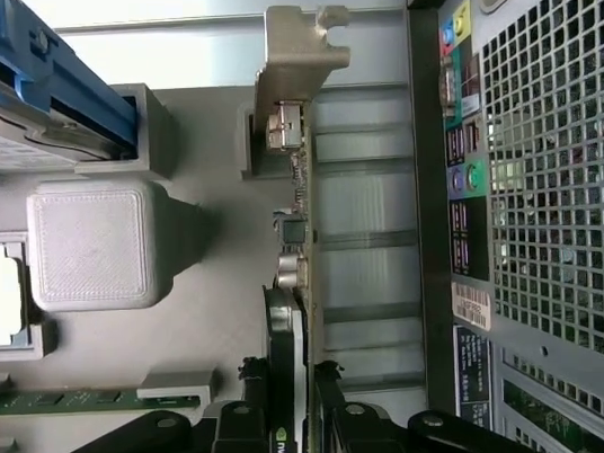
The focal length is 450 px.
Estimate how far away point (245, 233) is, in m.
0.24
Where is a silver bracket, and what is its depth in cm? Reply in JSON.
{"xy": [301, 60], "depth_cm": 12.1}
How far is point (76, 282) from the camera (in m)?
0.10
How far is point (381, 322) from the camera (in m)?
0.25
